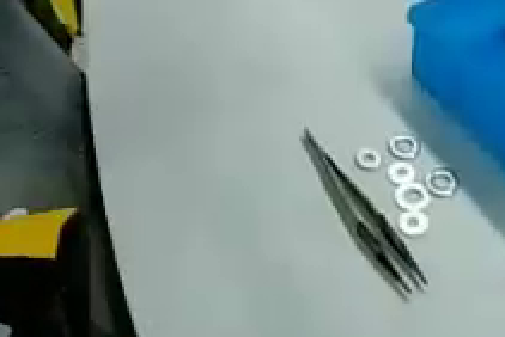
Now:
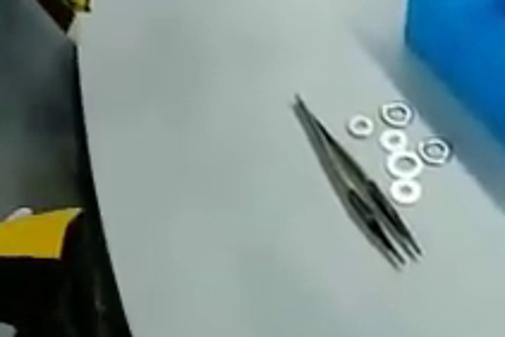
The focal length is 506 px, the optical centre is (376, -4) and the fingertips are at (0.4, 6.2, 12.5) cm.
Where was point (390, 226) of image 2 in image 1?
[398, 257]
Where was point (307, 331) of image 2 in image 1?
out of view
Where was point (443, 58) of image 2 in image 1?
[450, 90]
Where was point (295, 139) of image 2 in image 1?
[304, 173]
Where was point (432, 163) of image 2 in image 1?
[438, 195]
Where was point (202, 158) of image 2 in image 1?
[212, 191]
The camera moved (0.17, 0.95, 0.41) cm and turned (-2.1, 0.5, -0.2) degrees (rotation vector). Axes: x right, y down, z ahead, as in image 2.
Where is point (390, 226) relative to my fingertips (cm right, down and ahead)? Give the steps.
Same point in image 1: (398, 257)
Lens distortion: too large to triangulate
Depth ≈ 23.3 cm
Right of the camera ≈ 0.7 cm
Down from the camera ≈ 11.5 cm
From the fingertips = (right, down, depth) − fingertips = (0.7, 11.5, 23.3) − (0.4, 6.2, 12.5) = (0.3, 5.3, 10.8) cm
Between the fingers? no
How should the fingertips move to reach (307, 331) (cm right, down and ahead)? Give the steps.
Same point in image 1: out of view, so can't triangulate
Depth ≈ 18.3 cm
Right of the camera ≈ -3.0 cm
Down from the camera ≈ 14.5 cm
From the fingertips = (right, down, depth) − fingertips = (-3.0, 14.5, 18.3) − (0.4, 6.2, 12.5) = (-3.4, 8.3, 5.8) cm
Between the fingers? no
